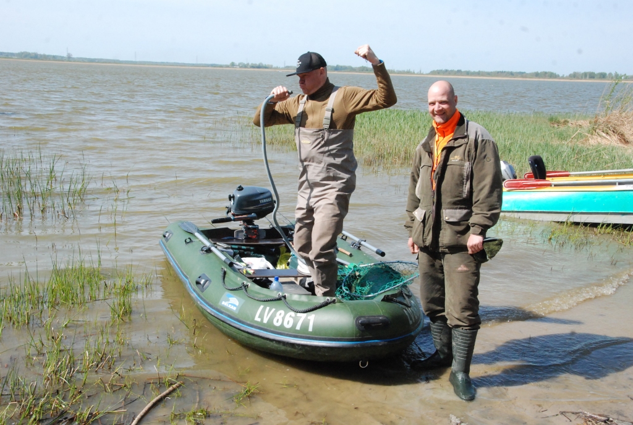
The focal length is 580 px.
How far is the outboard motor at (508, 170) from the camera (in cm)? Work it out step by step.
Opposite edges: (503, 160), (506, 180)
Physical size ≈ 31.0 cm
Size in the image = sqrt((506 - 503)^2 + (180 - 160)^2) = 20 px
Depth = focal length * physical size / size in the image = 580 * 31.0 / 20 = 899.0 cm
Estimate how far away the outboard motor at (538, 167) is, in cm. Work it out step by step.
Opposite edges: (534, 155), (542, 179)
Physical size ≈ 37.4 cm
Size in the image = sqrt((542 - 534)^2 + (179 - 155)^2) = 25 px
Depth = focal length * physical size / size in the image = 580 * 37.4 / 25 = 867.7 cm
